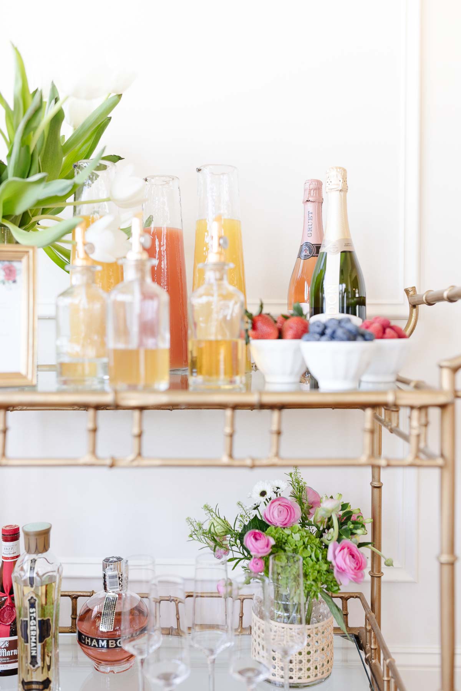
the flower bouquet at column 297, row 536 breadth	28.1 centimetres.
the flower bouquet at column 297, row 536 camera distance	126.0 centimetres.
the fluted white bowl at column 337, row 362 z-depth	104.1 centimetres.
